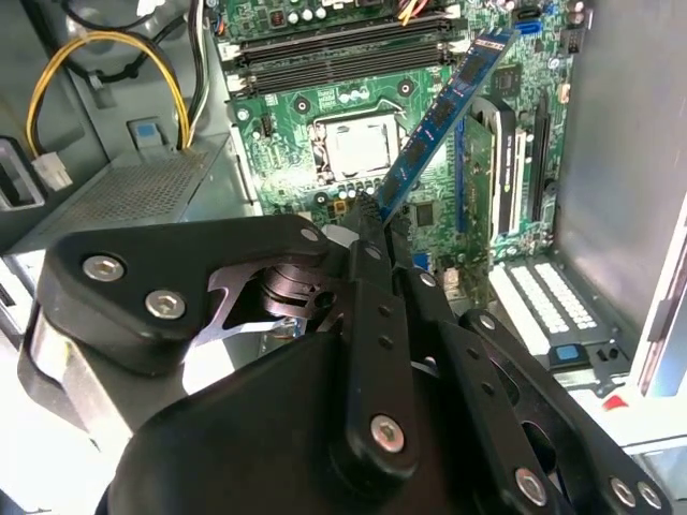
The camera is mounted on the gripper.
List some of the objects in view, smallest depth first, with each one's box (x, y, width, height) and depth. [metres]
- green expansion card: [462, 117, 33, 184]; 0.277 m
- black cable: [188, 0, 18, 123]; 0.292 m
- black cable: [27, 2, 158, 82]; 0.294 m
- green computer motherboard: [217, 0, 368, 306]; 0.301 m

